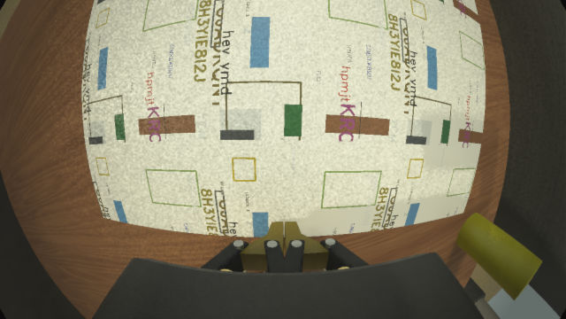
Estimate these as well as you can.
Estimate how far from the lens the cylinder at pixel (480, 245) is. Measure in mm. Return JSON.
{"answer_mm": 96}

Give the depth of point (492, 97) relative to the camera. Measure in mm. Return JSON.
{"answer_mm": 93}

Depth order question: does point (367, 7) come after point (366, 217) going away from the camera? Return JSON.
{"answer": false}

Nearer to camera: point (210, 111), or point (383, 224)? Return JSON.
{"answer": "point (210, 111)"}

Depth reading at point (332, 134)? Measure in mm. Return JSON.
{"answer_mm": 96}

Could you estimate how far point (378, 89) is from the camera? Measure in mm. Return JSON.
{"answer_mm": 91}

